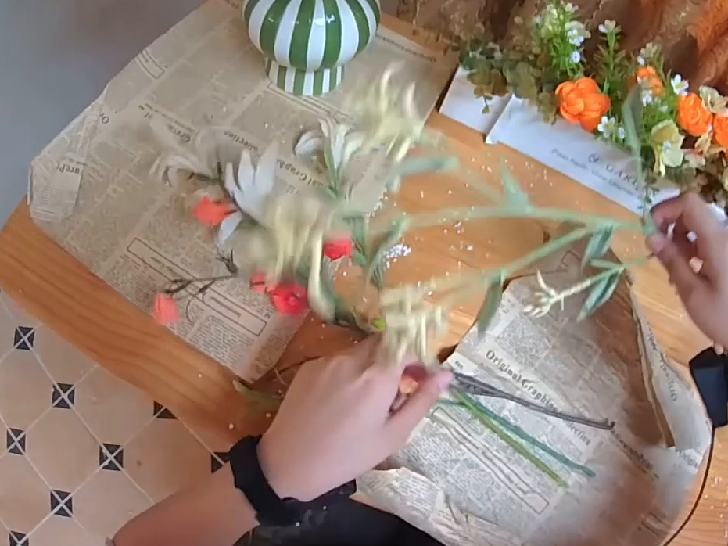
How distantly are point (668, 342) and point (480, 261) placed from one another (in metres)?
0.298

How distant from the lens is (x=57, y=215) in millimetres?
432

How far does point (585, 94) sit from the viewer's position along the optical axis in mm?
461

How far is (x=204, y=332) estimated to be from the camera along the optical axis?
0.424 m

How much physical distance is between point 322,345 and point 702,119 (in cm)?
49.1

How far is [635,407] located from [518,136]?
13.97 inches

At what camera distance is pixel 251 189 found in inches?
16.84

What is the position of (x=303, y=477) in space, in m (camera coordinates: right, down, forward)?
(-0.039, 0.139, 0.300)

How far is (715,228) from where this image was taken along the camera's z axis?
0.950 ft

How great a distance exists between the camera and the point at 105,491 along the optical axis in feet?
3.300

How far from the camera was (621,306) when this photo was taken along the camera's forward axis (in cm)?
48.3

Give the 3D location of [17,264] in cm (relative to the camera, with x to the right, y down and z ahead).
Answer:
(-36.2, 0.5, 40.6)

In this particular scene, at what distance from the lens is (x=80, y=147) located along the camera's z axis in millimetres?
448

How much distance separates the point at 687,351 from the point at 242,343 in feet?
1.819

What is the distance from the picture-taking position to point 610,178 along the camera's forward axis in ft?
1.792

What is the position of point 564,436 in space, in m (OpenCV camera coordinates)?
(0.207, 0.176, 0.449)
